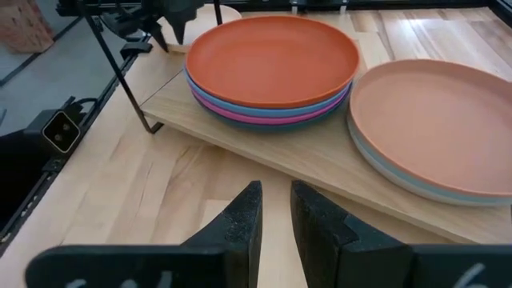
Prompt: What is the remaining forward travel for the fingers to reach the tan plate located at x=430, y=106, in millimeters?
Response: about 214 millimeters

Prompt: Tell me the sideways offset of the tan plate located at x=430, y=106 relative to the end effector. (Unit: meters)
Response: 0.202 meters right

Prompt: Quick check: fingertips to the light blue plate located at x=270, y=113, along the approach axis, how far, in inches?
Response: about 5.8 inches

